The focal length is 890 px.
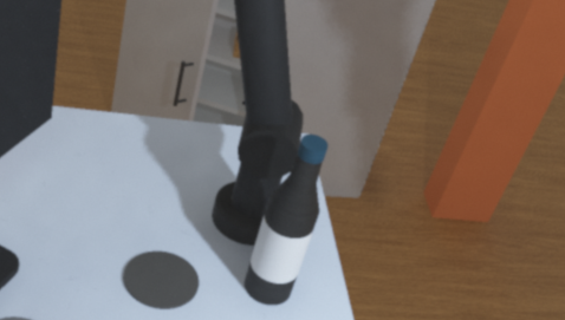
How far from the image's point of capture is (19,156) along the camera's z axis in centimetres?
118.0

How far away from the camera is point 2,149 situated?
104.0cm

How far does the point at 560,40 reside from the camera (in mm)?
2341

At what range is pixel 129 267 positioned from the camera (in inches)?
42.04

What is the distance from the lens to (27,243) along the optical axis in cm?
106.5

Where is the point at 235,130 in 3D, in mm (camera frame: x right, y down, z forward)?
(-70, -44, 1334)

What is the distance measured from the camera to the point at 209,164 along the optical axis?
49.54 inches

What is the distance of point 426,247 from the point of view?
259.9 cm

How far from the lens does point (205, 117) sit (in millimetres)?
2808

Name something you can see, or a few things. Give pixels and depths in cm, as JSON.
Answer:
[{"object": "coaster", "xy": [161, 280], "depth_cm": 106.3}]
